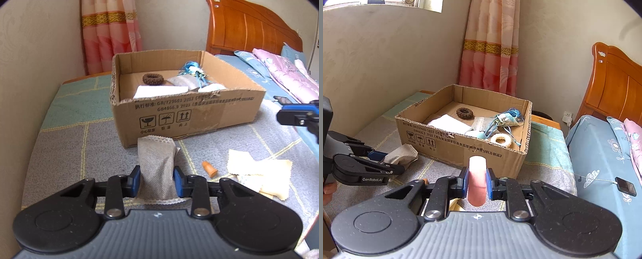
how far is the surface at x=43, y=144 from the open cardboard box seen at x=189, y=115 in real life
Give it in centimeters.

About 24.7 centimetres

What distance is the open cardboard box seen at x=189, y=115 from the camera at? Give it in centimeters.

About 19.2 centimetres

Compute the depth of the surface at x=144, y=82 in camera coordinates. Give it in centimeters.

About 31.9 centimetres

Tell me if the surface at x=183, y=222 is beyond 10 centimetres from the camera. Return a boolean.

False

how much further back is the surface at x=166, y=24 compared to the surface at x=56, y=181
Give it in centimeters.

About 78.1 centimetres

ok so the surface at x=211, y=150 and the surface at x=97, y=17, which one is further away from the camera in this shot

The surface at x=97, y=17

